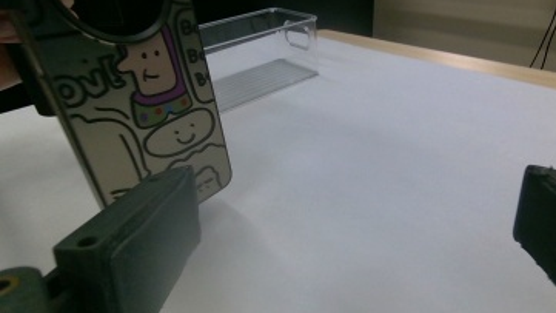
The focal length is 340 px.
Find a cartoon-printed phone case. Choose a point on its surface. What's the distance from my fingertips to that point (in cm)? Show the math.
Where the fingertips would meet: at (352, 175), depth: about 11.2 cm
Cartoon-printed phone case: at (123, 82), depth: about 16.1 cm
Forward = object depth - fingertip depth = 16.1 - 11.2 = 4.9 cm
Right of the fingertips: about -10.7 cm
Down from the fingertips: about -4.2 cm
Total distance = sqrt(forward^2 + right^2 + down^2) = sqrt(4.9^2 + (-10.7)^2 + (-4.2)^2) = 12.5 cm
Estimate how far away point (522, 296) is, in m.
0.169
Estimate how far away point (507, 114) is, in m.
0.314
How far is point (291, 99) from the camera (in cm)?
38.7
